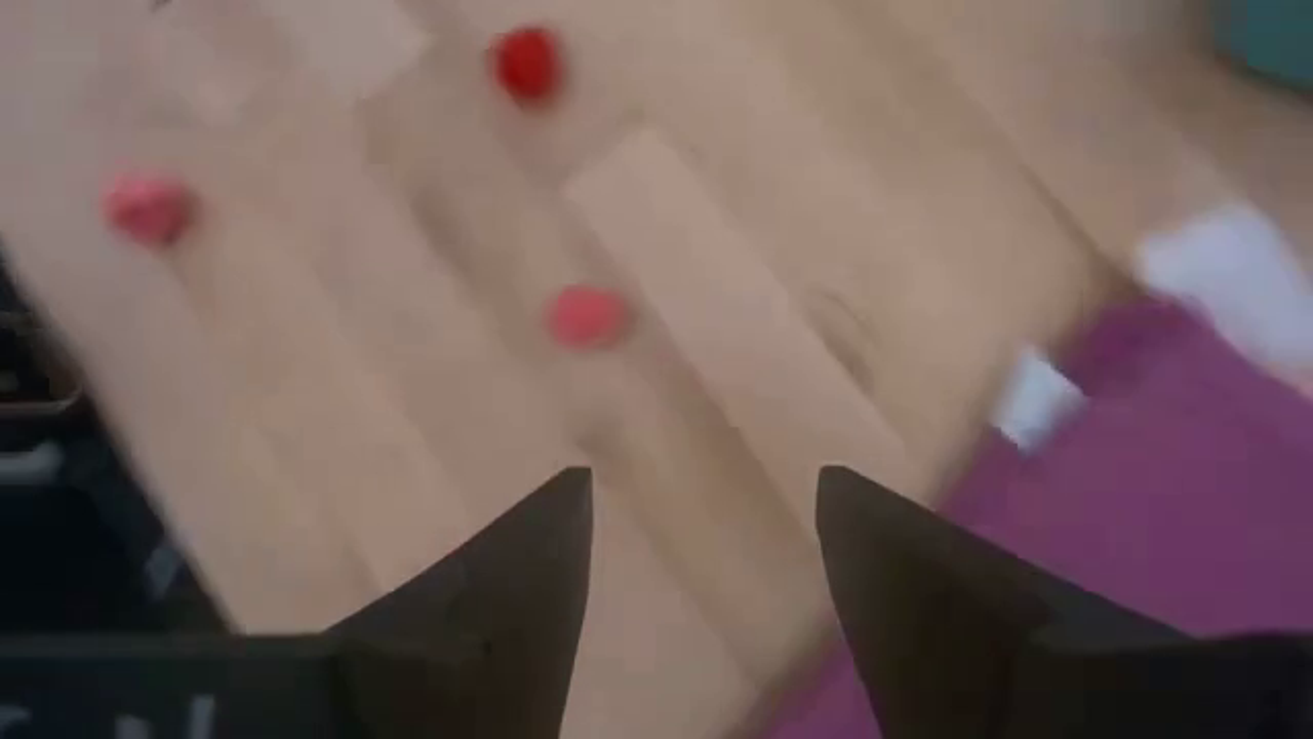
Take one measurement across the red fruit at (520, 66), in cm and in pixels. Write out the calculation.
Real size ~ 2.4 cm
Endpoints: (496, 71), (559, 59)
Size in pixels = sqrt((559 - 496)**2 + (71 - 59)**2) = 64 px
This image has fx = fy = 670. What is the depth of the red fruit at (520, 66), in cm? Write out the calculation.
Distance from the camera = focal length * real size / size in pixels = 670 * 2.4 / 64 = 25.1 cm
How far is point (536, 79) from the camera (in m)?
0.246
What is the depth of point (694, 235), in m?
0.244
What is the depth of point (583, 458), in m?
0.244
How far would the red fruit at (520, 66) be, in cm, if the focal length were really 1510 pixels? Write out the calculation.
Distance from the camera = focal length * real size / size in pixels = 1510 * 2.4 / 64 = 56.6 cm
